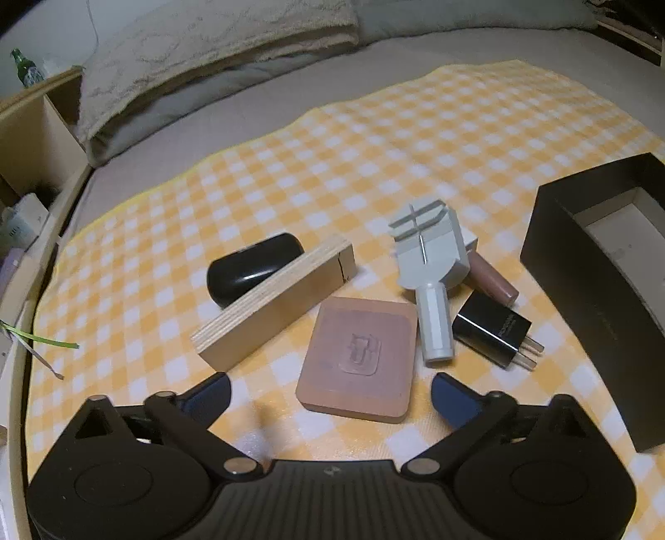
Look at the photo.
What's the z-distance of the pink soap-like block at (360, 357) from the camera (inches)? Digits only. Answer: 7
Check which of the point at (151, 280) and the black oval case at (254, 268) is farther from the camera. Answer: point at (151, 280)
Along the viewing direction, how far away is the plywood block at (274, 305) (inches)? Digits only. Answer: 8
